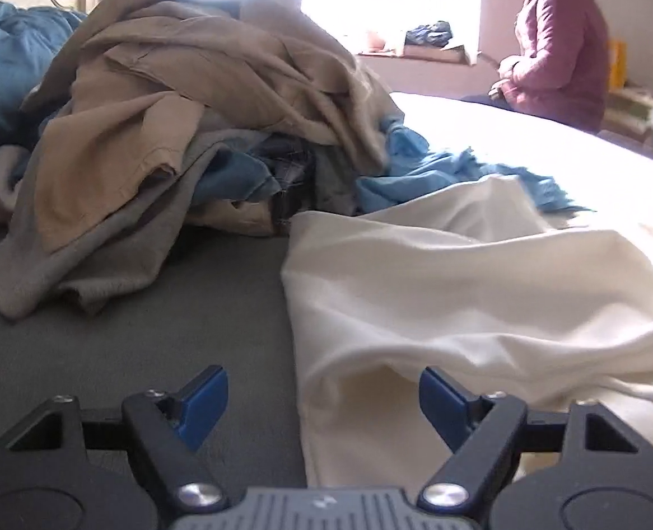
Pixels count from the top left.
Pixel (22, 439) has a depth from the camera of 2.6 inches.
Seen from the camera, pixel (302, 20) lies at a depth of 14.1 inches.
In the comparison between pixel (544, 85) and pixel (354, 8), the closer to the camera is pixel (544, 85).
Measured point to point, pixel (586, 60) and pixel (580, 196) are 36.8 inches apart.
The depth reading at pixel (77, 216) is 10.3 inches.
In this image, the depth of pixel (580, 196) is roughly 18.4 inches.
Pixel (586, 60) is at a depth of 40.2 inches.
